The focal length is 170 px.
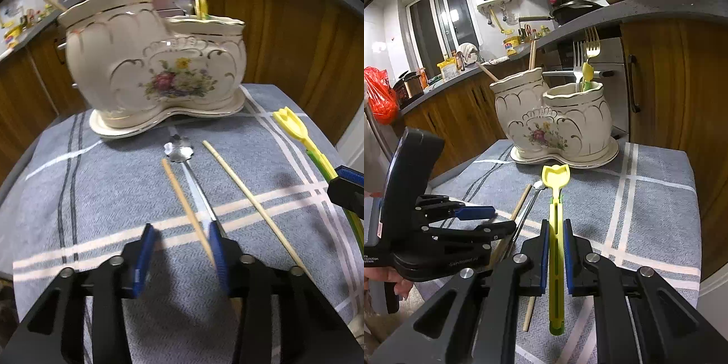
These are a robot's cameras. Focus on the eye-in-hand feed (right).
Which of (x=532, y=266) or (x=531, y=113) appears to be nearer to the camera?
(x=532, y=266)

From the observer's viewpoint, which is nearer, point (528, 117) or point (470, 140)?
point (528, 117)

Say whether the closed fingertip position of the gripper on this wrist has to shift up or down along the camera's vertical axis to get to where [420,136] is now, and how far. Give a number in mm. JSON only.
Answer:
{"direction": "up", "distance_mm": 66}

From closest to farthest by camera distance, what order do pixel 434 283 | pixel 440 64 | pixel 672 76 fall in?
pixel 434 283
pixel 672 76
pixel 440 64

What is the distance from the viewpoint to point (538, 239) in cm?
9.6

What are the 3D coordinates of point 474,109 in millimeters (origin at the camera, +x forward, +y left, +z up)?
(1187, 567, 571)

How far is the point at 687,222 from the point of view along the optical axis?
0.465 feet

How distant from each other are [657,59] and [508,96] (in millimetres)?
312

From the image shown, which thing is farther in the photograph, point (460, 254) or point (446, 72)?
point (446, 72)

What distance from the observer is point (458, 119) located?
3.868 feet

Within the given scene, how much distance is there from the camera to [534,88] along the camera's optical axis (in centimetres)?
21.1

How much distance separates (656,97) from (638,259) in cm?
35.1

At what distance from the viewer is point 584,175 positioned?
0.25 metres

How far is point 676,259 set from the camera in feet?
0.39

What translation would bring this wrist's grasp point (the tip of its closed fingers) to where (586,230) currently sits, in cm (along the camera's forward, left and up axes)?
(5.2, -3.6, -1.5)

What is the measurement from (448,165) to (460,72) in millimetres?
909

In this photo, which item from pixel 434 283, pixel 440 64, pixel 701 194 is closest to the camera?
pixel 434 283

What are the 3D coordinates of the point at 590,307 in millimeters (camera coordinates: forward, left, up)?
(116, -37, -108)

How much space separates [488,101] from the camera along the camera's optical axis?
1195mm

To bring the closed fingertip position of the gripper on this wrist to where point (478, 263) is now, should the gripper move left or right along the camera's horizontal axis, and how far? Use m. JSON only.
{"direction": "left", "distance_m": 0.064}

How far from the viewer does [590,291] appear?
63mm

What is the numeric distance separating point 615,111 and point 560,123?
0.37 metres

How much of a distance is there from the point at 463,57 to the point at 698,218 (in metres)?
1.83

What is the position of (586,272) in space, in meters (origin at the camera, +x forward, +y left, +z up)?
(0.071, -0.018, -0.042)

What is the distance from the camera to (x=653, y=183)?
0.20 m

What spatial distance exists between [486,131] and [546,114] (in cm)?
126.3

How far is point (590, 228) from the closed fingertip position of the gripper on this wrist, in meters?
0.07
